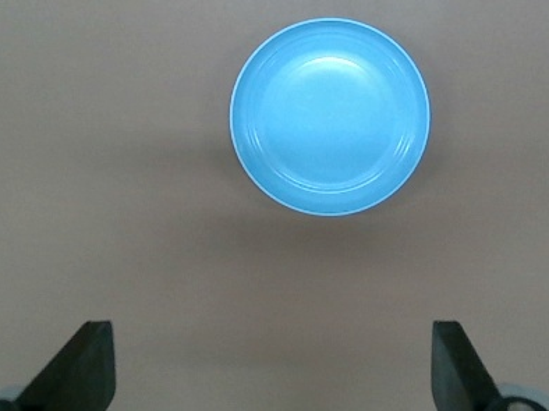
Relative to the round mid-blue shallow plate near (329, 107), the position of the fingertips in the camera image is lower.
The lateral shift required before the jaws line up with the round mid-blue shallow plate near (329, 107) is 3.1cm to the right.
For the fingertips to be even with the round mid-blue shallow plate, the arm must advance 39.2cm.
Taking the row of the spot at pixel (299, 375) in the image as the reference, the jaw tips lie above it.
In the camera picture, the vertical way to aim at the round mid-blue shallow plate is up.
